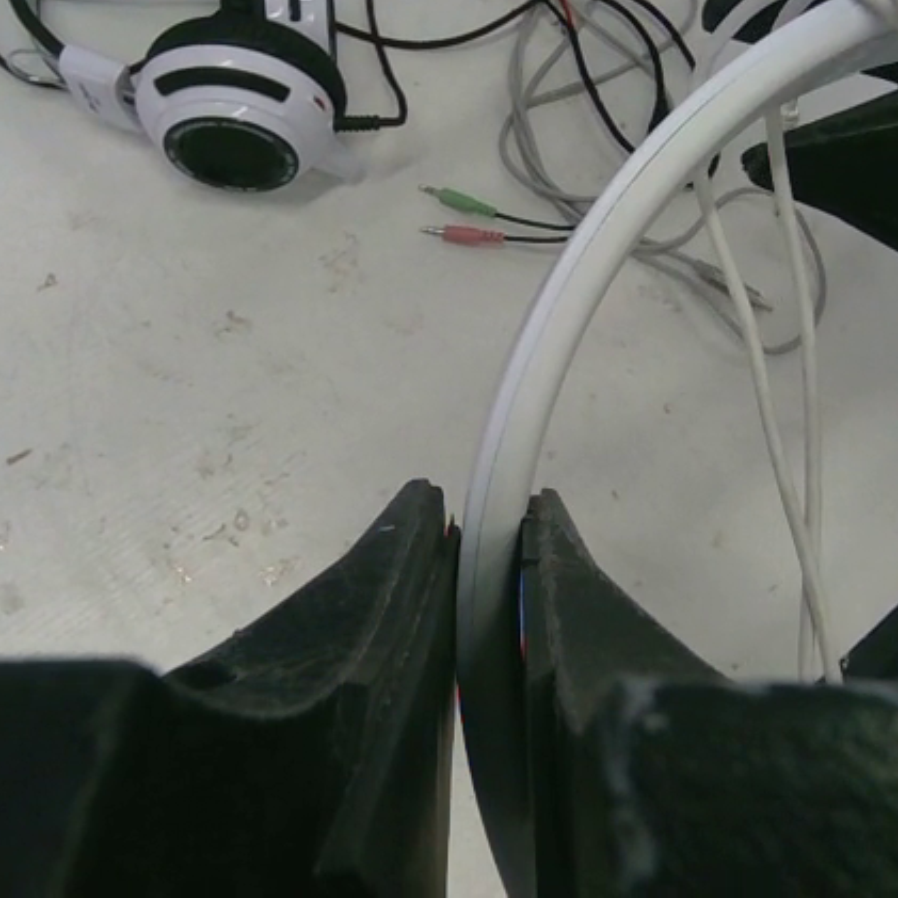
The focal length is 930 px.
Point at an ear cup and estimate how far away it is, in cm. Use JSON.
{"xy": [250, 33], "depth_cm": 43.4}
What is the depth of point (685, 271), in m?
0.57
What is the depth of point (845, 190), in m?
0.24
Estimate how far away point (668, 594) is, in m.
0.52
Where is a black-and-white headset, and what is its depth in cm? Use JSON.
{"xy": [233, 92], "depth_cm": 43.5}
